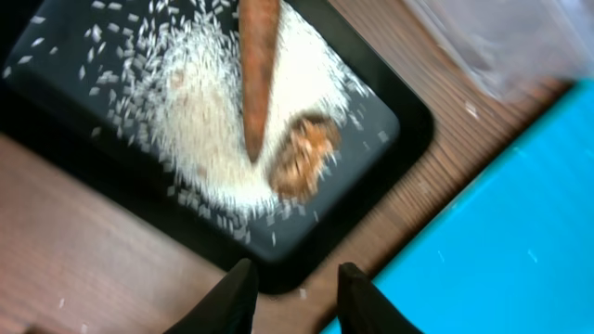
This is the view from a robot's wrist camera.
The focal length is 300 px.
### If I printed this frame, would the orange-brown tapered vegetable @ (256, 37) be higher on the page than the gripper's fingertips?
Yes

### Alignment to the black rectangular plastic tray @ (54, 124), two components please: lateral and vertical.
Left by 17.3 cm, up by 0.6 cm

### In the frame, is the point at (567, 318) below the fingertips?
Yes

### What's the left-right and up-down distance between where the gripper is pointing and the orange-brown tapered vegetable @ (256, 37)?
Left by 2.6 cm, up by 6.3 cm

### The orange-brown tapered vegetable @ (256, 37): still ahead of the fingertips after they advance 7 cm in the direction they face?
Yes

